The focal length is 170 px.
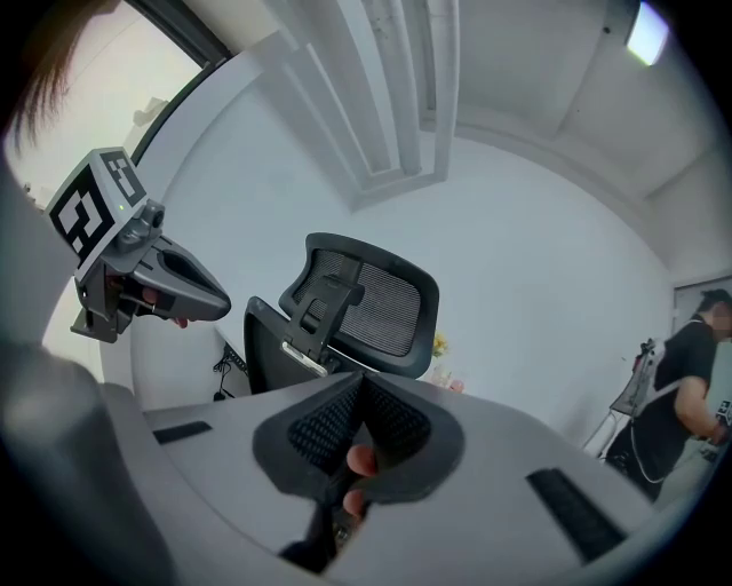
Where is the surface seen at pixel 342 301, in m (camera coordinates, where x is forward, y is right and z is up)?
(0.228, -0.034, -0.017)

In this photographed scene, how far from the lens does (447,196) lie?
0.880m

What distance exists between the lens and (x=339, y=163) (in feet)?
2.556

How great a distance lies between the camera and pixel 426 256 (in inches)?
35.03

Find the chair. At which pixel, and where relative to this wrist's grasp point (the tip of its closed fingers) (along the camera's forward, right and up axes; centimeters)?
(366,301), offset (16.7, 0.4, 3.3)

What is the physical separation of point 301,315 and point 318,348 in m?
0.054

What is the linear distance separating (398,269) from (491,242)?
85.5cm

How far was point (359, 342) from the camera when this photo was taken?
0.265 m

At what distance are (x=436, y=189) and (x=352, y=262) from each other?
0.940 m

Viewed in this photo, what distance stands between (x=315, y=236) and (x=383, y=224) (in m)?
0.748

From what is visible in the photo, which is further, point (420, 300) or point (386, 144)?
point (386, 144)

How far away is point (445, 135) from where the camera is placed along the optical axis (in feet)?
1.890

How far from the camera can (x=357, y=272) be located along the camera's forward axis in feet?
0.871

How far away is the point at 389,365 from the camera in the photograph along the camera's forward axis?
24.6cm

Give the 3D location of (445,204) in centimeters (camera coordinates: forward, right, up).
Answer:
(87.9, 43.9, 48.2)

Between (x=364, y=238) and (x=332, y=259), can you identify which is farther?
(x=364, y=238)

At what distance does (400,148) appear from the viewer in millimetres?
770
